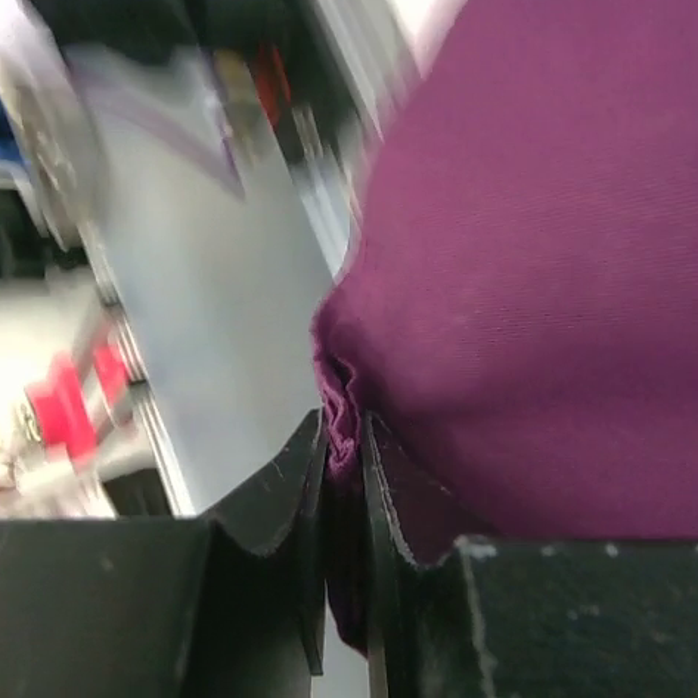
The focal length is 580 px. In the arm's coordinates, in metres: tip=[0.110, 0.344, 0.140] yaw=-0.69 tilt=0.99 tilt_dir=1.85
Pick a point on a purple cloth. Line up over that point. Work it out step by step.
Purple cloth: at (568, 307)
Where the gripper would land: (393, 404)
Offset right in the picture: about 0.025 m
Offset up in the picture: about 0.027 m
Picture right, in the arm's axes = (cos(yaw), sin(yaw)) = (cos(-0.69), sin(-0.69)) = (0.771, -0.637)
Picture up, in the arm's axes = (-sin(yaw), cos(yaw)) = (0.637, 0.771)
Move = offset right * picture right + offset up * picture up = 0.025 * (0.771, -0.637) + 0.027 * (0.637, 0.771) = (0.036, 0.005) m
Goal = tip + move = (0.110, 0.344) + (0.036, 0.005) = (0.146, 0.349) m
Distance to move = sqrt(0.036^2 + 0.005^2) = 0.036 m
Lined up already (within 0.02 m)? 0.036 >= 0.02, so no
